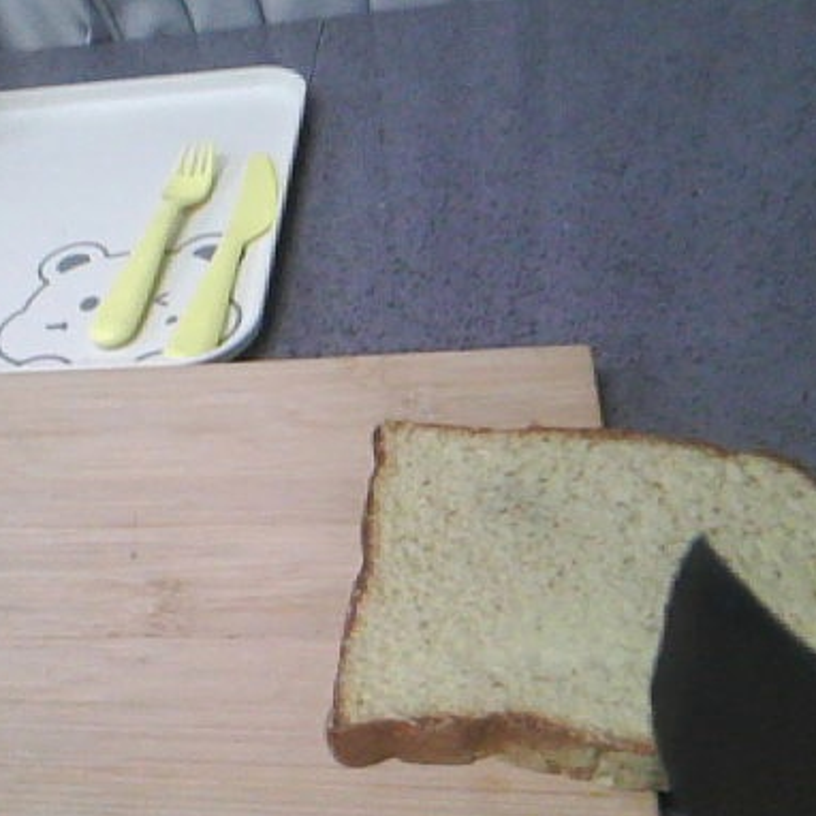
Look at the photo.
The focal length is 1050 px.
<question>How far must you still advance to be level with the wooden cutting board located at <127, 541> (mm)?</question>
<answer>222</answer>
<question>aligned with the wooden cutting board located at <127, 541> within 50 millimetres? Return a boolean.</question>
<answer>false</answer>
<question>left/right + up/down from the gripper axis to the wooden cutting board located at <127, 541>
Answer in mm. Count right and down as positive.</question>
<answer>-56, 107</answer>
